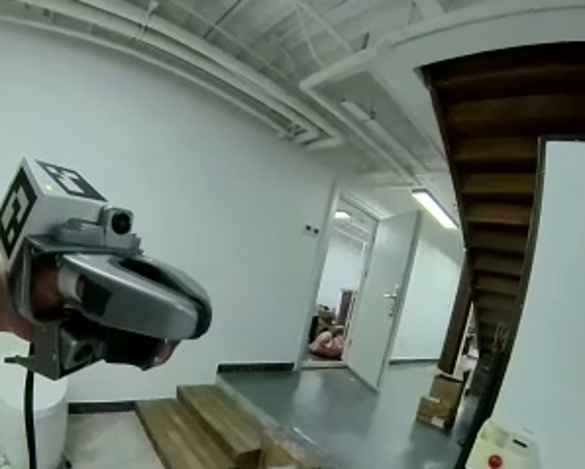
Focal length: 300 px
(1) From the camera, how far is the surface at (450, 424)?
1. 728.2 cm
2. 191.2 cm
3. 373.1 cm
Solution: 2
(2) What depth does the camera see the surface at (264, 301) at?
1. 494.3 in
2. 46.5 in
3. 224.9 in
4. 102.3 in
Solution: 4
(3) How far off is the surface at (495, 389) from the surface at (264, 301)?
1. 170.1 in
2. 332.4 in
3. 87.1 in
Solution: 3
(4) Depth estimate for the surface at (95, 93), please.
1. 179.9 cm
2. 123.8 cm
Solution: 1
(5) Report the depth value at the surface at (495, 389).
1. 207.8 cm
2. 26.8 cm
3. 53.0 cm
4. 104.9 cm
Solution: 3
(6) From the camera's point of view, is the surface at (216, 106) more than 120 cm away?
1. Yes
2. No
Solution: 1
